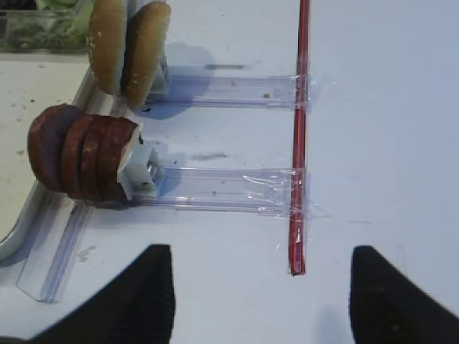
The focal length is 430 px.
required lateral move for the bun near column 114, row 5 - Left.
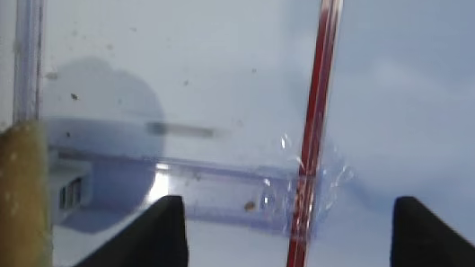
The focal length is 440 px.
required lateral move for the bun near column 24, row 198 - Left.
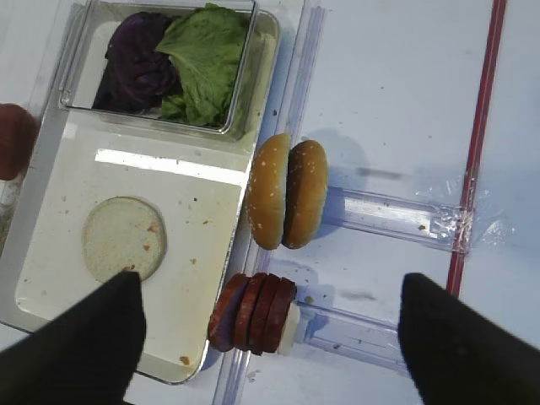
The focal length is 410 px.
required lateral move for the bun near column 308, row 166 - Right.
